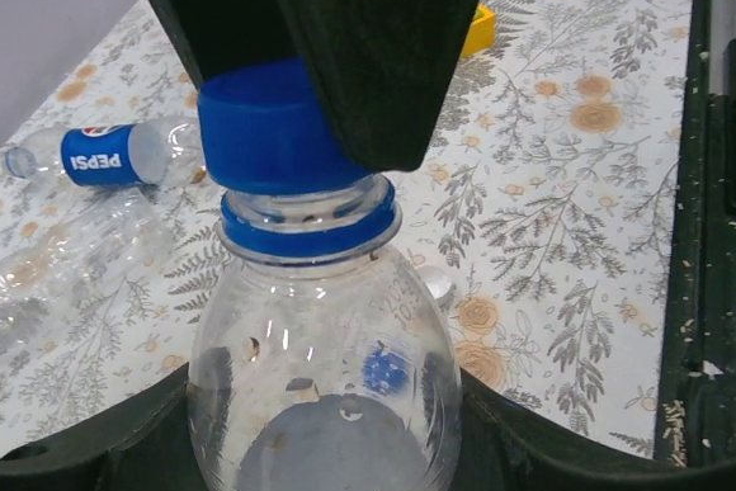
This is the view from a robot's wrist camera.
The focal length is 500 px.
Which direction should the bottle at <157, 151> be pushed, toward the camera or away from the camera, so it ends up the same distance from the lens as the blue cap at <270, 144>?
toward the camera
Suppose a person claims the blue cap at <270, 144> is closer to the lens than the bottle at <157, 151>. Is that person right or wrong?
right
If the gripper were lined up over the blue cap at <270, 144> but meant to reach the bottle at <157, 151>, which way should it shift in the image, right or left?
left
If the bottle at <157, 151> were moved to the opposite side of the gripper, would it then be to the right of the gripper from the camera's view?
yes
